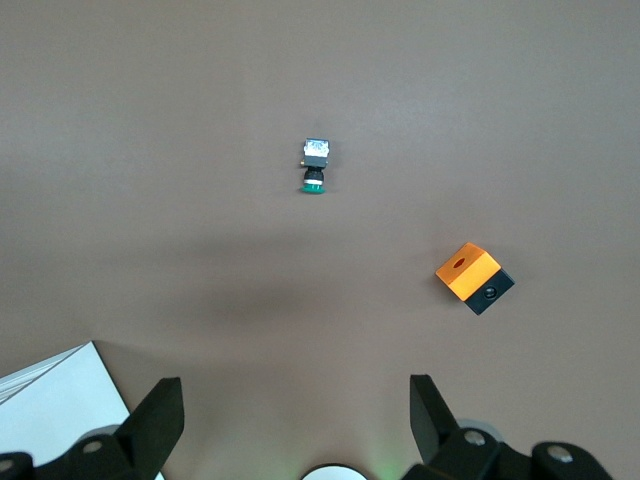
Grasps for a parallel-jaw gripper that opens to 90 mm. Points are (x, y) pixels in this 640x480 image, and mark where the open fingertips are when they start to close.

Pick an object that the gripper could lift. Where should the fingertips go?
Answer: [[457, 302], [493, 253]]

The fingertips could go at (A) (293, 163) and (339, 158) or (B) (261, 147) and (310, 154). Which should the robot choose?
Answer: A

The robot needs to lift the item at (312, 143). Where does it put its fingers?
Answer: [[298, 164], [333, 166]]

